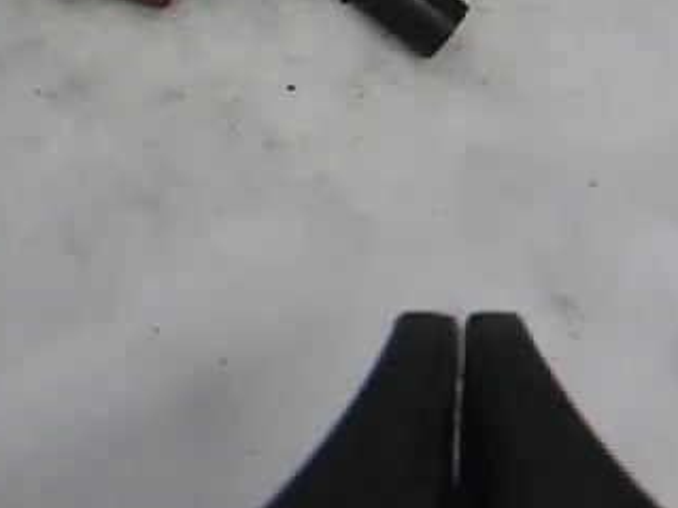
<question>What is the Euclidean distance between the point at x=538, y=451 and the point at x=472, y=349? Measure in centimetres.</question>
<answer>About 2.0 centimetres</answer>
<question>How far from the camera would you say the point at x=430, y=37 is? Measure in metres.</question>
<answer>About 0.253 metres</answer>
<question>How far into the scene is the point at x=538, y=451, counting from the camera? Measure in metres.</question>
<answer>About 0.087 metres</answer>
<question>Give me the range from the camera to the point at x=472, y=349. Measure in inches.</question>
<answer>About 4.1 inches</answer>
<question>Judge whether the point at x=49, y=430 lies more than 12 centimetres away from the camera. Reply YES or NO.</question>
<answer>YES</answer>
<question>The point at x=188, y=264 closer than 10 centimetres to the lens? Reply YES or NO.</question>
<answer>NO</answer>
